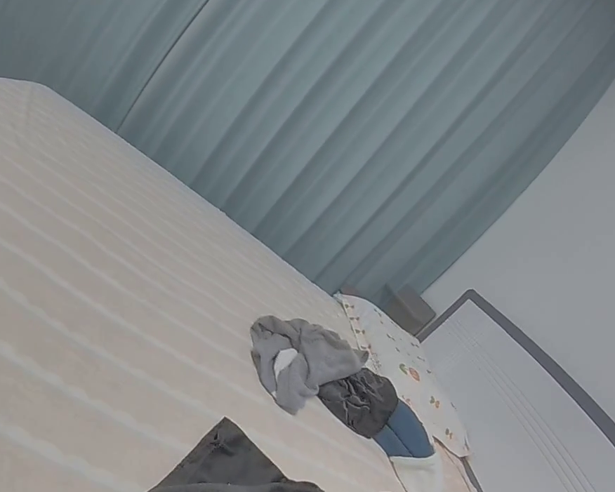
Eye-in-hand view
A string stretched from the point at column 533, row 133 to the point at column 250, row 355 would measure 1.9 m.
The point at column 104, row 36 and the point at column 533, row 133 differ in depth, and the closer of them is the point at column 104, row 36.
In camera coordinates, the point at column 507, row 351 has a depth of 1.3 m.
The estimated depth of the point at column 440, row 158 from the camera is 1.8 m.
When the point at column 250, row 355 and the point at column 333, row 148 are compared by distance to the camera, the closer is the point at column 250, row 355.
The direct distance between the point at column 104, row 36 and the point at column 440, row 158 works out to 1.6 m.
